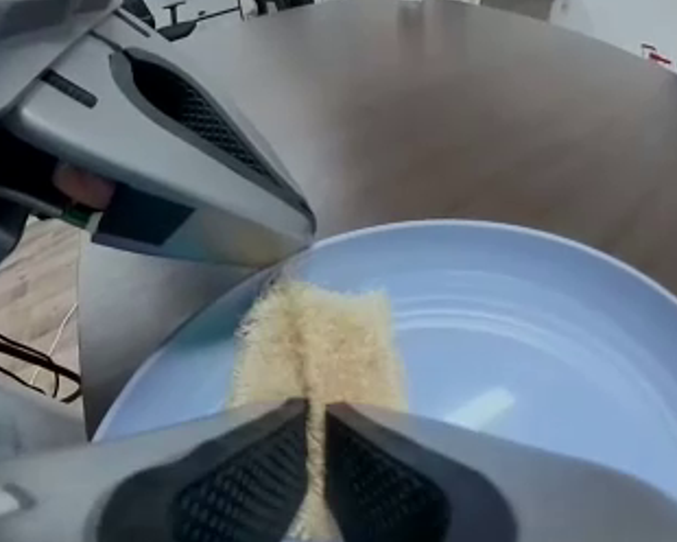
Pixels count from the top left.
Prompt: When you look at this picture and think about how far things are from the camera, which would you say is nearer, point column 470, row 125 or the tan sponge at column 317, row 335? Format: JSON
Response: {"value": "tan sponge at column 317, row 335"}

Prompt: What is the depth value of point column 114, row 79 (m)? Roughly is fine. Format: JSON
Response: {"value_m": 0.07}

Prompt: 0.12 meters — is point column 455, row 134 closer than that to the camera? Format: JSON
Response: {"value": false}

Prompt: how far between the tan sponge at column 317, row 335 and point column 328, row 51
Give it in m. Roughly is fine. Format: JSON
Response: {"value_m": 0.42}

Prompt: I wonder if point column 577, row 258 is further away from the camera than point column 328, row 51. Format: JSON
Response: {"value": false}

Prompt: Depth estimate for point column 337, row 313, please. Give it in m. Roughly is fine. Format: JSON
Response: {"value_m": 0.13}

